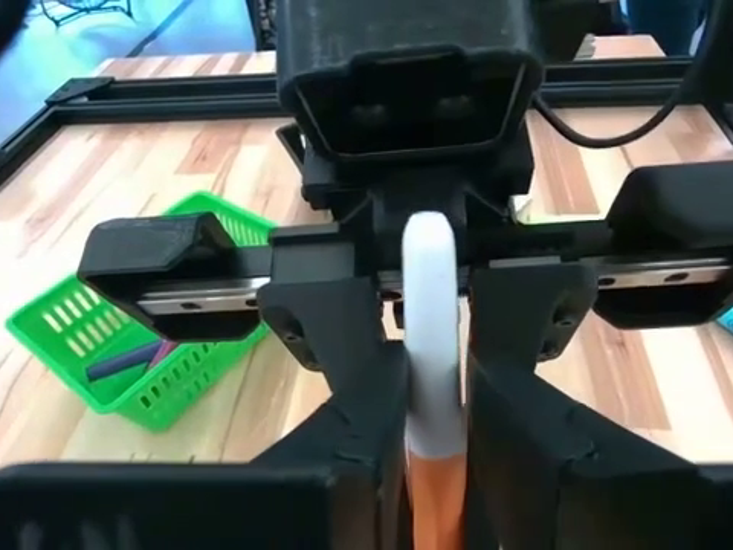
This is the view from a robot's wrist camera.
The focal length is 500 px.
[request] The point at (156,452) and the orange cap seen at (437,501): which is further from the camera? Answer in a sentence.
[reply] Between the point at (156,452) and the orange cap seen at (437,501), the one lying at greater depth is the point at (156,452).
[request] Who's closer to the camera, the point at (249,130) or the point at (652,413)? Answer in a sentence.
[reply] From the camera's viewpoint, the closer of the point at (249,130) and the point at (652,413) is the point at (652,413).
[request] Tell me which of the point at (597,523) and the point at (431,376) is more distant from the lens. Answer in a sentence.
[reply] Between the point at (597,523) and the point at (431,376), the greater distance from the camera belongs to the point at (431,376).
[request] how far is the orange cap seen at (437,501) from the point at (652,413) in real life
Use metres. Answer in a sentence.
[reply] The Euclidean distance from the point at (652,413) to the orange cap seen at (437,501) measures 0.228 m.
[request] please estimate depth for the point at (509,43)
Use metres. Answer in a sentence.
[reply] The point at (509,43) sits 0.090 m from the camera.
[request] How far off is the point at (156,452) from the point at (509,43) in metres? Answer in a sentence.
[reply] As the crow flies, the point at (509,43) to the point at (156,452) is 0.291 m.
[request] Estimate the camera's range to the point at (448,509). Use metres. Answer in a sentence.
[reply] The photo places the point at (448,509) at a depth of 0.102 m.
